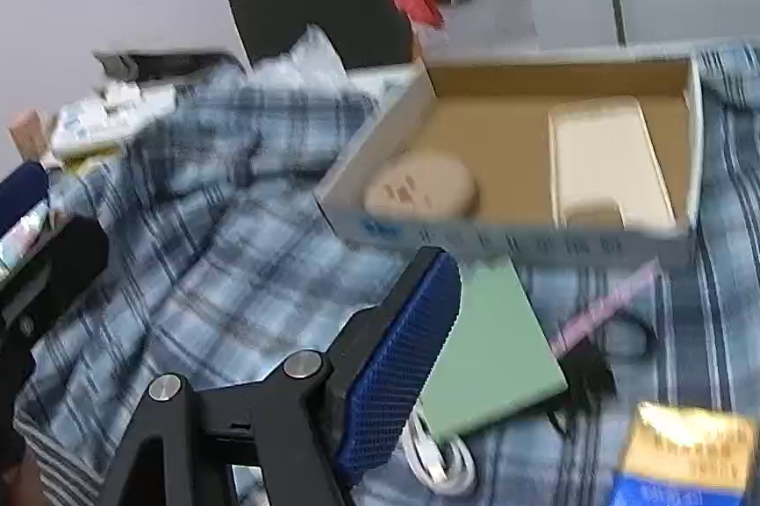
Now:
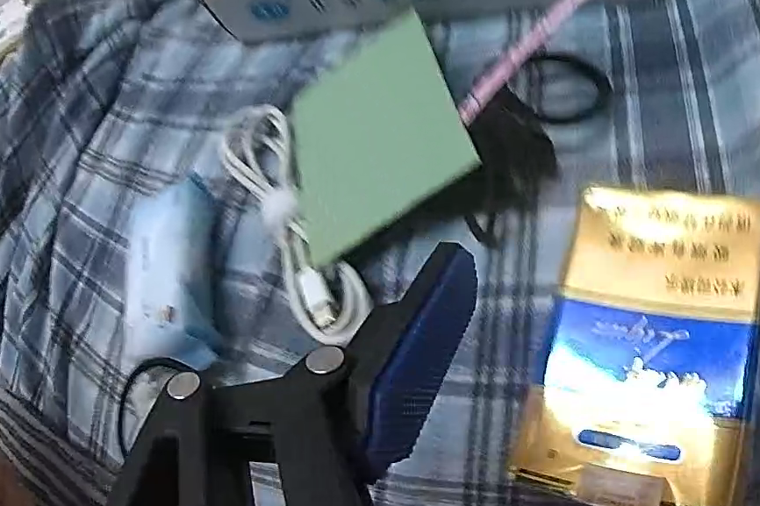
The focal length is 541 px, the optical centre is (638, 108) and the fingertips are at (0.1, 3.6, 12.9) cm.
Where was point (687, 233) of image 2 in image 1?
[705, 438]
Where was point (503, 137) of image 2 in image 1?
[580, 365]
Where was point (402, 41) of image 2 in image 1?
[501, 284]
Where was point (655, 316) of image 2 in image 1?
[681, 488]
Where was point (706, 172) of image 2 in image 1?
[719, 399]
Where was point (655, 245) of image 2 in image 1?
[683, 445]
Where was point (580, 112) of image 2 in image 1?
[633, 353]
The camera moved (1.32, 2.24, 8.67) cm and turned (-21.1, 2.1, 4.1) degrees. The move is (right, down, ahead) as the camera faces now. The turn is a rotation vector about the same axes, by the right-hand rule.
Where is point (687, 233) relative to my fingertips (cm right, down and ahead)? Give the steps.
Same point in image 1: (705, 438)
Lens distortion: too large to triangulate
Depth by eye ≈ 13.8 cm
Right of the camera = (x − centre x) × depth / focal length = (687 − 638) × 13.8 / 541 = 1.2 cm
Down from the camera = (y − centre y) × depth / focal length = (233 − 108) × 13.8 / 541 = 3.2 cm
Offset = (right, down, depth) − fingertips = (1.2, 3.2, 13.8) − (0.1, 3.6, 12.9) = (1.1, -0.4, 0.9) cm
Would the fingertips close on that exact spot? maybe
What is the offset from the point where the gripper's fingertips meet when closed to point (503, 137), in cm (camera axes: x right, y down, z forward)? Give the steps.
Same point in image 1: (580, 365)
Lens distortion: noticeable, but triangulation still works here
Corrected for the turn = (580, 365) rotated by (21.1, -2.1, -4.1) degrees = (576, 153)
Parallax in x = 576 − 503 = 73 px
Pixels from centre = 576 − 638 = -62 px
Depth = (focal length × move right − pixels from centre × move ahead) / parallax = (541 × 1.32 − (-62) × 8.67) / 73 = (714.12 − (-537.54)) / 73 = 1251.66 / 73 = 17.1 cm
Right of the camera = (x − centre x) × depth / focal length = (503 − 638) × 17.1 / 541 = -4.3 cm
Down from the camera = (y − centre y) × depth / focal length = (137 − 108) × 17.1 / 541 = 0.9 cm
Offset = (right, down, depth) − fingertips = (-4.3, 0.9, 17.1) − (0.1, 3.6, 12.9) = (-4.4, -2.7, 4.2) cm
Would the fingertips close on that exact spot? no
